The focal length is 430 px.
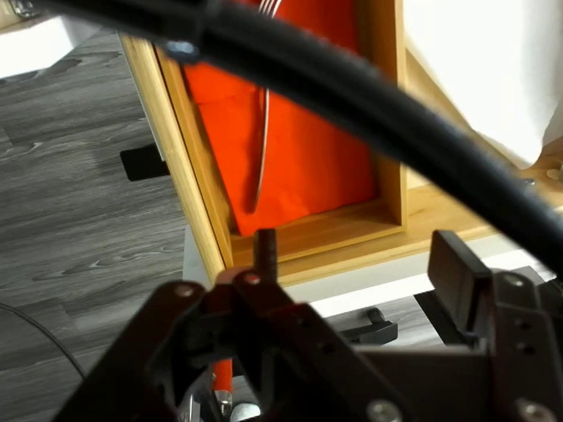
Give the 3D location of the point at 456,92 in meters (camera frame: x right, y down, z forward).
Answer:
(0.144, -0.097, 0.356)

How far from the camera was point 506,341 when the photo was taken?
91 millimetres

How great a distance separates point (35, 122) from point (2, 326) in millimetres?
690

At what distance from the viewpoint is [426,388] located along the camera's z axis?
0.282 ft

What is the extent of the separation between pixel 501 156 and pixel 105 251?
3.664 feet

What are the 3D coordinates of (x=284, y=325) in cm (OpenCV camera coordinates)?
(0.1, 2.5, 9.5)

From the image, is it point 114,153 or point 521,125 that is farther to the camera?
point 114,153

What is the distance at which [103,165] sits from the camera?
3.684 feet

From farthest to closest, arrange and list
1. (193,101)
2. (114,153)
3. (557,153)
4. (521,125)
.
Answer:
1. (114,153)
2. (557,153)
3. (521,125)
4. (193,101)

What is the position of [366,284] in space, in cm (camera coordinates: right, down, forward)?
(6.7, 5.8, 33.6)

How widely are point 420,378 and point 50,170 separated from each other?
47.29 inches

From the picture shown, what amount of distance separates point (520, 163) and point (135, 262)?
111.5cm

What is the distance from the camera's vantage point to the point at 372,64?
321 mm

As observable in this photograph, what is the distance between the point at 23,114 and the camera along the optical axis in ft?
3.371

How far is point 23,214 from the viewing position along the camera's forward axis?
1152 millimetres

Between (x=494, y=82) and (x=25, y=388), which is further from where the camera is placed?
(x=25, y=388)

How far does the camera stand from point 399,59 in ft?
0.943

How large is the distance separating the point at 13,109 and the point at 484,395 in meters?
1.186

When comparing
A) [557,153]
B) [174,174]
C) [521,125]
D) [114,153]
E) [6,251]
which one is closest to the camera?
[174,174]

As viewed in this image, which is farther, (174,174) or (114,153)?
(114,153)

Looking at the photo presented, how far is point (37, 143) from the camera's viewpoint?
3.501 ft

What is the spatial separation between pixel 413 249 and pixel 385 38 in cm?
16.4

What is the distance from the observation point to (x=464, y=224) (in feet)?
1.196
